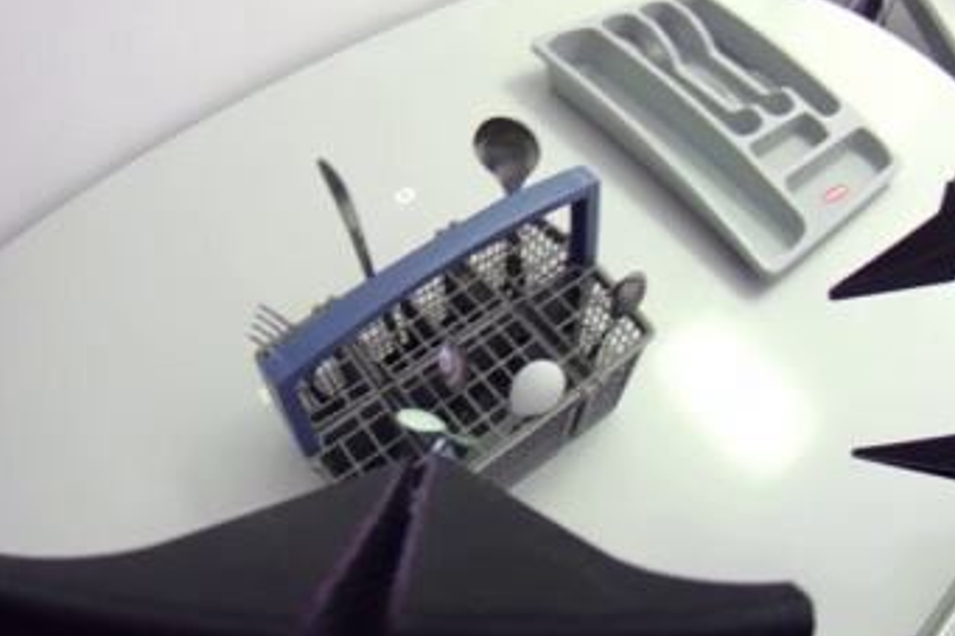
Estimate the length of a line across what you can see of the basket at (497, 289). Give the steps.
Real span ≈ 22.6 cm
Opposite edges: (308, 461), (606, 277)
Span in the image = √((606 - 308)² + (461 - 277)²) = 350 px
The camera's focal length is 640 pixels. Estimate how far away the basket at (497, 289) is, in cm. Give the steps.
Distance = focal length × real span / span in the image = 640 × 22.6 / 350 = 41.3 cm
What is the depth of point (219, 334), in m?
0.548
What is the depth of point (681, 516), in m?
0.437
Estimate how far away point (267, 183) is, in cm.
64.1
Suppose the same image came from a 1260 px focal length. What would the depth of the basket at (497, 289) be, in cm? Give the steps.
Distance = focal length × real span / span in the image = 1260 × 22.6 / 350 = 81.4 cm
